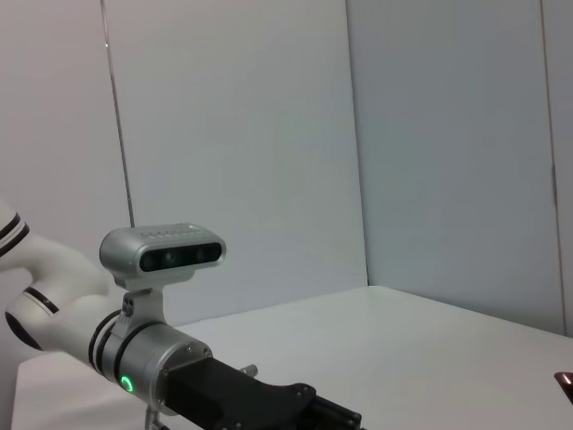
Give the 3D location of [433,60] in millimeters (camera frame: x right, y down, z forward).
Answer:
(215, -226, 823)

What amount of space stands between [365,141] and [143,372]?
0.677 m

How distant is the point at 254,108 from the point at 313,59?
141 mm

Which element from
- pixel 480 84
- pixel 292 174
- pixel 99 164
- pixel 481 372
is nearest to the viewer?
pixel 481 372

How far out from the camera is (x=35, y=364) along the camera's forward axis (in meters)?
0.778

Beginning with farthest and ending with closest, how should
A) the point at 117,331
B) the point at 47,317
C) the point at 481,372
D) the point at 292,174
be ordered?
the point at 292,174, the point at 481,372, the point at 47,317, the point at 117,331

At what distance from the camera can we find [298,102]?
0.962 m

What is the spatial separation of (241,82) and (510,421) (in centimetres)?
64.2

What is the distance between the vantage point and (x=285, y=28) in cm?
94.3

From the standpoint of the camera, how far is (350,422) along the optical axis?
1.146 ft

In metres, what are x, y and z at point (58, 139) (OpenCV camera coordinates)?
(-0.325, -0.108, 0.815)

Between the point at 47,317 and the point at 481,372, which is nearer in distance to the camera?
the point at 47,317

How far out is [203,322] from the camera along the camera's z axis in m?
0.906

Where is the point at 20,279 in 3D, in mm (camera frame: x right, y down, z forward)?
(-371, 90, 801)

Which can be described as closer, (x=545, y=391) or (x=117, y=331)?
(x=117, y=331)

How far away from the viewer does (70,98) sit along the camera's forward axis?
81.8 cm

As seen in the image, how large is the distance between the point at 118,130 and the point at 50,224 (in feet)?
0.548

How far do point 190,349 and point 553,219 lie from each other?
49.0cm

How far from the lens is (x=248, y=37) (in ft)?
3.011

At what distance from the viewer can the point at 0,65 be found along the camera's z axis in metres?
0.779

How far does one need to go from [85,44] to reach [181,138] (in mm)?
188

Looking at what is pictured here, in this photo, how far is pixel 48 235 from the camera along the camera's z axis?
819 millimetres

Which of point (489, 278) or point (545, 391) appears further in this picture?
point (489, 278)
